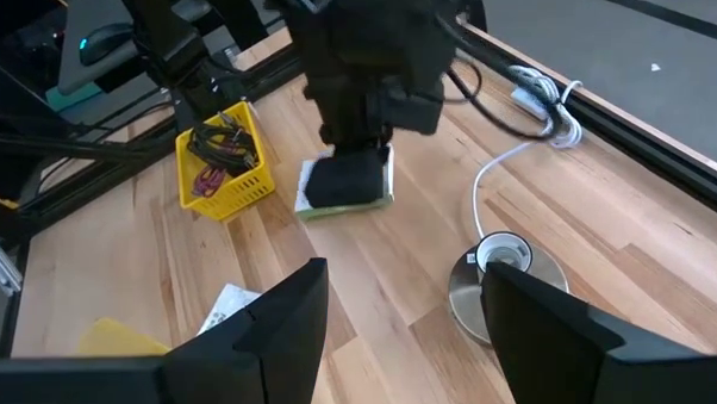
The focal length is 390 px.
Question: What's the distance between point 428,336 and point 313,120?
[A] 522 millimeters
[B] 361 millimeters
[C] 754 millimeters
Answer: B

Question: In terms of distance from the camera, by what margin does point 313,120 exceed point 231,322?
[A] 841 millimeters
[B] 308 millimeters
[C] 509 millimeters
[D] 187 millimeters
Answer: C

Question: Need depth of point 428,336 from the camera.
[A] 506 millimeters
[B] 341 millimeters
[C] 751 millimeters
Answer: B

Question: How far back from the lens is point 72,180?
[A] 268 millimeters
[B] 425 millimeters
[C] 169 millimeters
[D] 674 millimeters
Answer: D

Question: Point 231,322 from point 103,202, distance?
[A] 365 millimeters
[B] 693 millimeters
Answer: B

Question: Is point 559,104 nearer to the camera than point 103,202, or the other way round?
[A] point 559,104
[B] point 103,202
Answer: A

Question: Give the 3D distance separating point 72,180 and point 237,109.
[A] 347 millimeters
[B] 774 millimeters
[C] 518 millimeters
Answer: A

Question: How much distance separates the camera from point 237,109?
[A] 566 millimeters
[B] 284 millimeters
[C] 1129 millimeters
Answer: A

